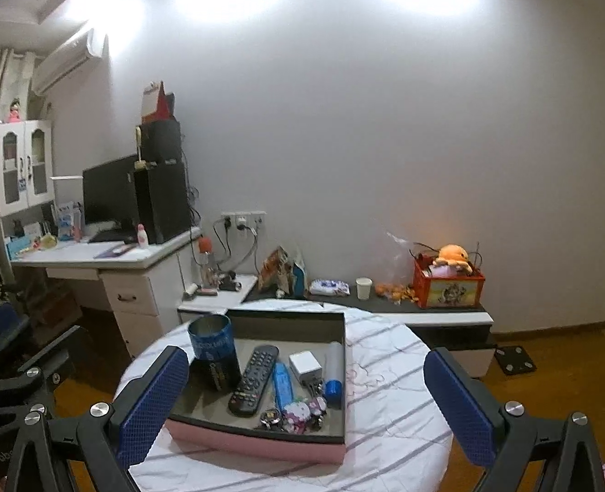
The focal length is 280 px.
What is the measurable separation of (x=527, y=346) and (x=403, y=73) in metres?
1.741

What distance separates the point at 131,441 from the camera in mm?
57

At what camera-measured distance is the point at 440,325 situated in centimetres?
105.8

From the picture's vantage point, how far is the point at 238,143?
1.314 metres

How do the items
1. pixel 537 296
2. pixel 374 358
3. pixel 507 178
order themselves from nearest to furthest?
pixel 374 358
pixel 507 178
pixel 537 296

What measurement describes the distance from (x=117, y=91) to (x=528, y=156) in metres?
2.409

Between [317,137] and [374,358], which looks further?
[317,137]

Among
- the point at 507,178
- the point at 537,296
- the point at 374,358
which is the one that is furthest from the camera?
the point at 537,296

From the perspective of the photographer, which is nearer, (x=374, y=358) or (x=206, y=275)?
(x=374, y=358)

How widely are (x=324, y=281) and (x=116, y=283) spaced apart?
3.275ft

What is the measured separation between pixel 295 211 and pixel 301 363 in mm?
1016

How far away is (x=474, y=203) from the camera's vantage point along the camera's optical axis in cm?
120.9

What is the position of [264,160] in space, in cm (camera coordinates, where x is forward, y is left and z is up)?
(131.9, 18.3, 41.3)

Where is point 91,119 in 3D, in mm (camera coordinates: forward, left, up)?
(1386, 1430, 906)

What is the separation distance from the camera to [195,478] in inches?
8.95

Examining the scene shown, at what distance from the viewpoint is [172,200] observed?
1.249 metres

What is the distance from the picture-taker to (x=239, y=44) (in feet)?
3.800

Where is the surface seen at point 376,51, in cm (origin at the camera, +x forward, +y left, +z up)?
(108.3, -34.4, 93.7)

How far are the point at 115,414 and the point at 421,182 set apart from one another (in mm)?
1370

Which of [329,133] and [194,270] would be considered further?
[194,270]

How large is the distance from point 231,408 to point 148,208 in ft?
3.496

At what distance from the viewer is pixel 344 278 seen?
142.4cm

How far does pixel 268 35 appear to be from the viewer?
3.702 feet
